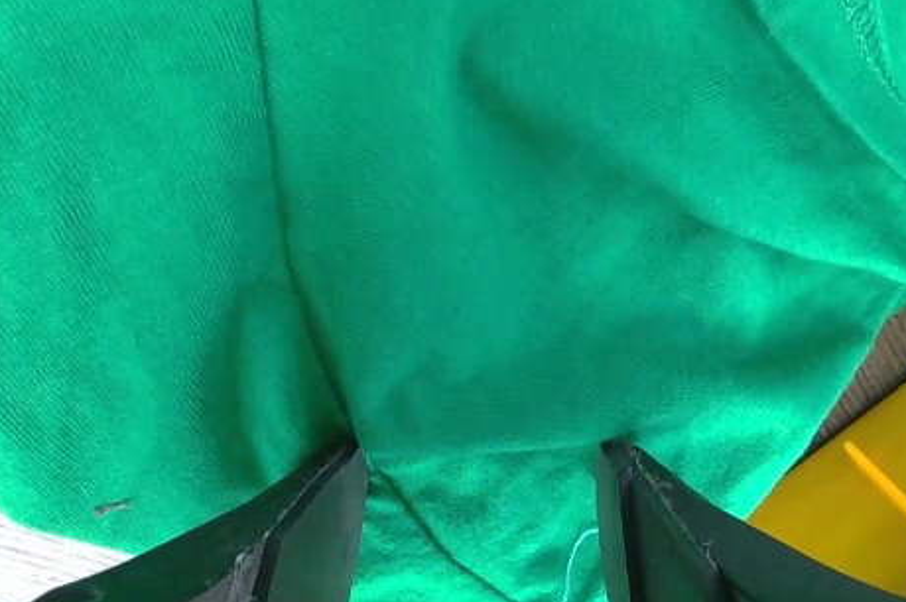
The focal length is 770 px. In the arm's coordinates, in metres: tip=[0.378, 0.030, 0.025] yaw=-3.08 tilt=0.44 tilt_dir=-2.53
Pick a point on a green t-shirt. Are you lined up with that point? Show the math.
Green t-shirt: at (509, 154)
Going straight down, the gripper lands at: (474, 457)
Gap right in the picture ~ 0.010 m
Gap up in the picture ~ 0.058 m
Picture right, in the arm's axes = (cos(yaw), sin(yaw)) = (cos(-3.08), sin(-3.08)) = (-0.998, -0.062)
Picture up, in the arm's axes = (-sin(yaw), cos(yaw)) = (0.062, -0.998)
Move = gap right * picture right + gap up * picture up = 0.010 * (-0.998, -0.062) + 0.058 * (0.062, -0.998) = (-0.006, -0.059) m
New position = tip + move = (0.378, 0.030) + (-0.006, -0.059) = (0.372, -0.029) m
Distance to move = sqrt((-0.006)**2 + (-0.059)**2) = 0.059 m
Lined up (within 0.02 m)? 0.059 >= 0.02, so no
